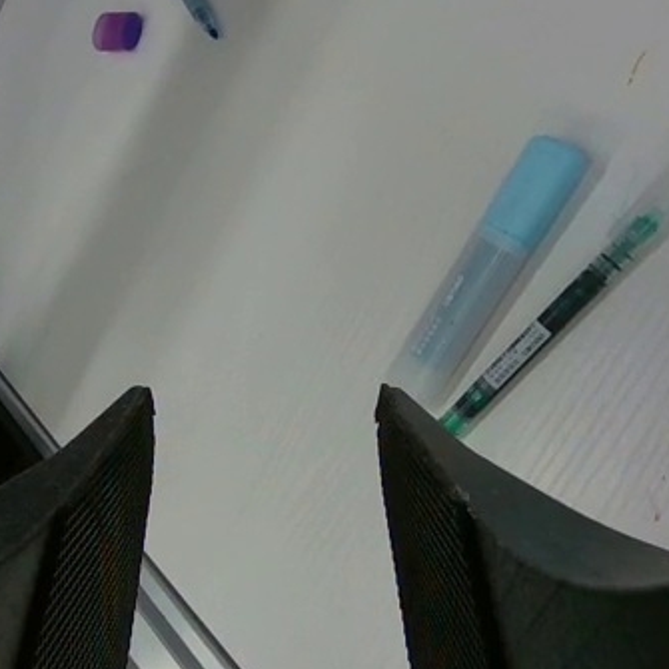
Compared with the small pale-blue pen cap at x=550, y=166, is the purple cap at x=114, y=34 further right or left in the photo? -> Left.
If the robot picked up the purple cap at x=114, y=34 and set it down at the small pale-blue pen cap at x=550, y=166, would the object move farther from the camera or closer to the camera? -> Closer.
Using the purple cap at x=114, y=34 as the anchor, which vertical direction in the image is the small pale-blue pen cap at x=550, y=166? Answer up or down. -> Down.
